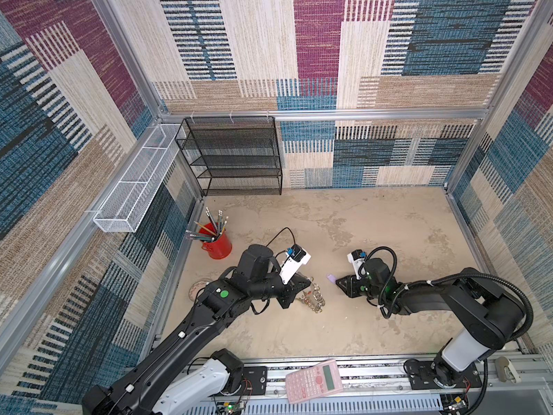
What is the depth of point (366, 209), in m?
1.168
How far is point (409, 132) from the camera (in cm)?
105.5
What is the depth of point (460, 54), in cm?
82.1
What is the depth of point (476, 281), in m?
0.510
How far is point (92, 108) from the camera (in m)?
0.671
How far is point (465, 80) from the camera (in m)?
0.890
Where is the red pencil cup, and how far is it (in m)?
(217, 242), 0.924 m
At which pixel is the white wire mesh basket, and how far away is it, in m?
(121, 210), 0.713 m
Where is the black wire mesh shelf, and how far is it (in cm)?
(241, 155), 111.5 cm
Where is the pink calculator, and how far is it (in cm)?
(323, 379), 74.0 cm
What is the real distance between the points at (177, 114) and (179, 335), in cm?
79.3
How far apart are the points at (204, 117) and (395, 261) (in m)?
0.814
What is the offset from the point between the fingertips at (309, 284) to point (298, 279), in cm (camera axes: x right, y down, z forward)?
-2.8, -2.8, -6.1
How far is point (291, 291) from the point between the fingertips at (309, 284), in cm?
11.0
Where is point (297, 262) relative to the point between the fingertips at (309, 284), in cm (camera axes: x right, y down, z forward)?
-2.9, -7.5, -9.0
